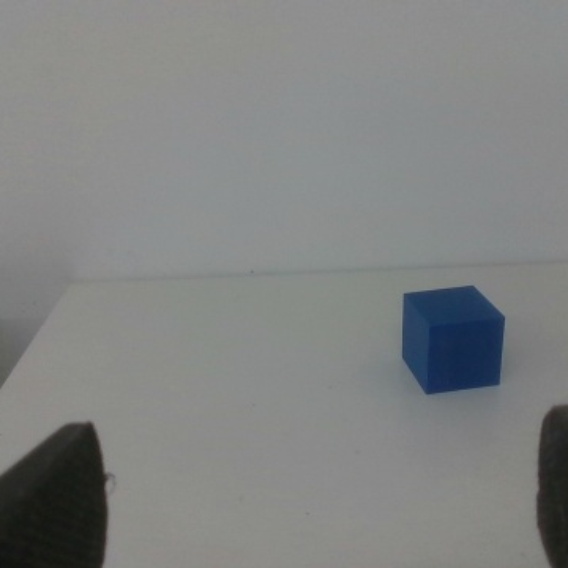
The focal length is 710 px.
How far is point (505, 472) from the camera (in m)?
0.395
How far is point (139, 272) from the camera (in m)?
0.650
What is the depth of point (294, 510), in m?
0.375
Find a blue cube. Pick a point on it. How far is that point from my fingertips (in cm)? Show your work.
Where the fingertips would meet: at (327, 470), depth ~ 11.9 cm
Blue cube: at (453, 322), depth ~ 44.4 cm
Forward = object depth - fingertip depth = 44.4 - 11.9 = 32.5 cm
Right of the fingertips ~ 8.9 cm
Down from the fingertips ~ -0.7 cm
Distance = sqrt(forward**2 + right**2 + down**2) = sqrt(32.5**2 + 8.9**2 + (-0.7)**2) = 33.7 cm
